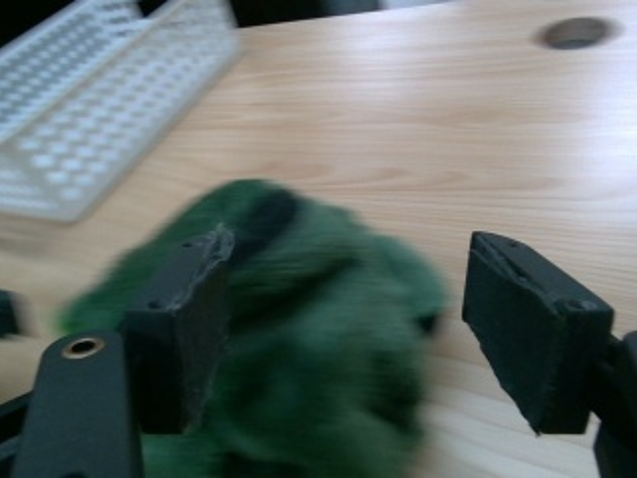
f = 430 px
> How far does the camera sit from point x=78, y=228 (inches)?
Estimated at 13.3 in.
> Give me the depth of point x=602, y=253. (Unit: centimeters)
Approximately 19.2 cm.
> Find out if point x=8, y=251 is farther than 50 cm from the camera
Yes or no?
No.
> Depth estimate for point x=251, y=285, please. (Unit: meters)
0.143 m or so.
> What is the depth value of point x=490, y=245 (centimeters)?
I'd estimate 9.3 cm.
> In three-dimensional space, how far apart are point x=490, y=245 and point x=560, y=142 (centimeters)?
Roughly 19.1 cm in a straight line.
